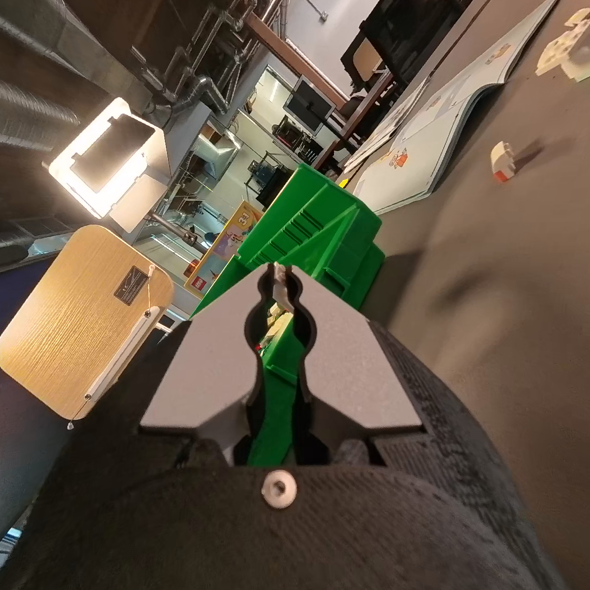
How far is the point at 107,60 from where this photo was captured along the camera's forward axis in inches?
104.51

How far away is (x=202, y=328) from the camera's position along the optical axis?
91mm

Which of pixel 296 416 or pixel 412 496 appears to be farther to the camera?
pixel 296 416

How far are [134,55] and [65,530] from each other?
15.095 feet

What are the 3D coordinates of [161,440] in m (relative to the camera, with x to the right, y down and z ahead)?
(-0.029, 0.032, 0.060)

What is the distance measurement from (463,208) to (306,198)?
0.115 metres

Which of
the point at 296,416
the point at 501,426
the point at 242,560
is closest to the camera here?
the point at 242,560

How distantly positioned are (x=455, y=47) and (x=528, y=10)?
226 millimetres

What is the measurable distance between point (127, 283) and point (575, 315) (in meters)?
0.605

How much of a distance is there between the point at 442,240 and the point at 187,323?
17.3 centimetres

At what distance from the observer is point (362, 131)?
7.617 feet

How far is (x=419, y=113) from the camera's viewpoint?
0.411 meters

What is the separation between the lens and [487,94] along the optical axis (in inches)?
10.93

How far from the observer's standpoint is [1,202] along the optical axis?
286.3 centimetres

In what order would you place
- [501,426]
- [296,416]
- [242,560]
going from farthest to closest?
[296,416] > [501,426] > [242,560]

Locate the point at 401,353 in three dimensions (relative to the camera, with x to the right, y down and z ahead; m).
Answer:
(0.031, 0.018, 0.085)

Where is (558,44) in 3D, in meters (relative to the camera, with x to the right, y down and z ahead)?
(0.147, -0.141, 0.168)

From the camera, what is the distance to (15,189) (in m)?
2.932

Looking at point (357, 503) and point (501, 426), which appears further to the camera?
point (501, 426)

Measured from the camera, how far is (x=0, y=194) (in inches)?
110.66

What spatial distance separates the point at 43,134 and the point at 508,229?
3523 mm

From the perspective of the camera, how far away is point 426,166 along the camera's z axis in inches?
10.61
